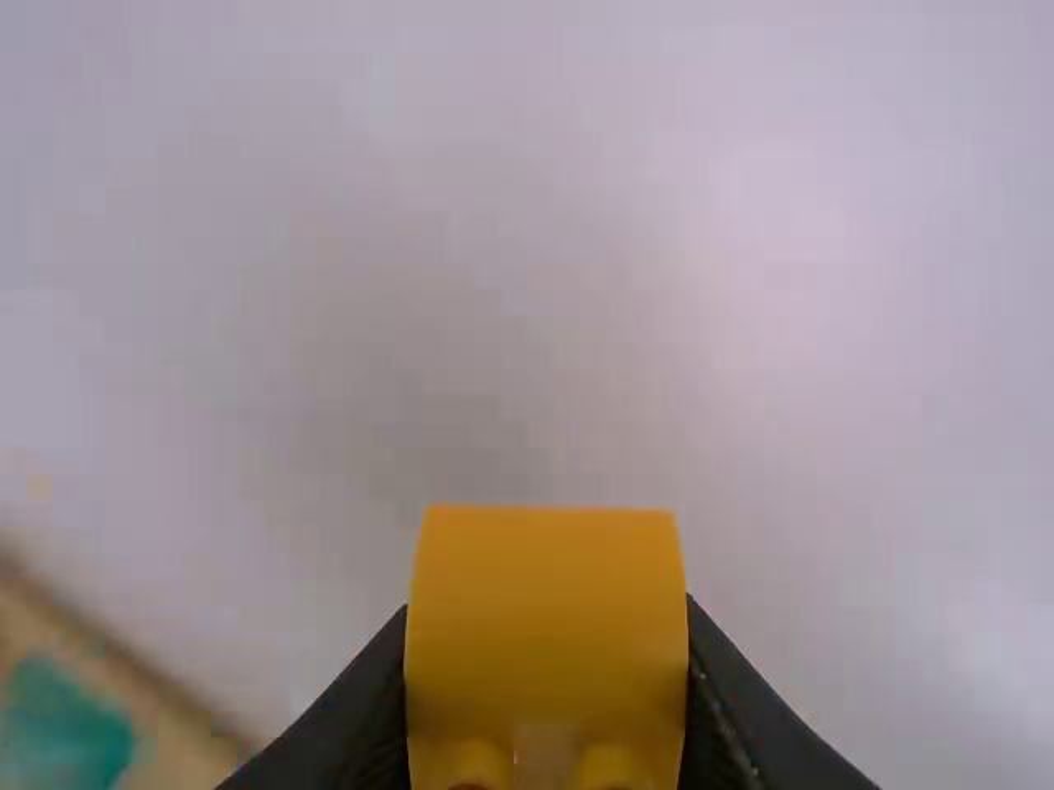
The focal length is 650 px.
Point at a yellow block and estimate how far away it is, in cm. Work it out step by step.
Pixel: (547, 670)
Endpoints: (405, 648), (687, 648)
Apparent span = 687 - 405 = 282 px
Real span ≈ 3.3 cm
Depth = focal length · real span / apparent span = 650 · 3.3 / 282 = 7.6 cm
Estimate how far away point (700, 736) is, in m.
0.067
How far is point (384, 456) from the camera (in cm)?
16.3
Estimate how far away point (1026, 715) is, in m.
0.159
